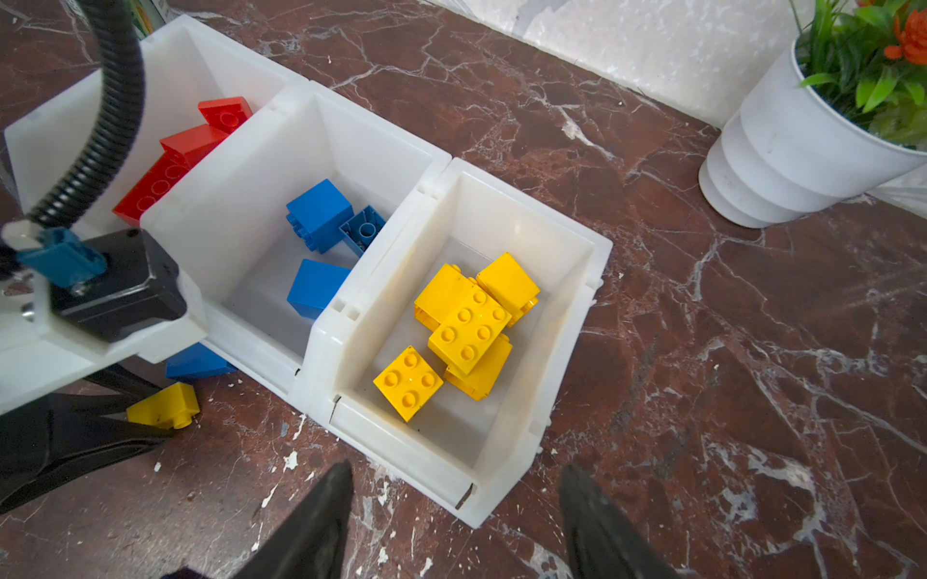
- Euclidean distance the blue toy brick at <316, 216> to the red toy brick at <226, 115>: 12.2 cm
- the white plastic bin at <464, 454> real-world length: 18.4 cm
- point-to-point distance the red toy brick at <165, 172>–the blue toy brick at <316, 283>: 16.5 cm
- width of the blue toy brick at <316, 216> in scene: 4.5 cm
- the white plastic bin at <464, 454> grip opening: 11.9 cm
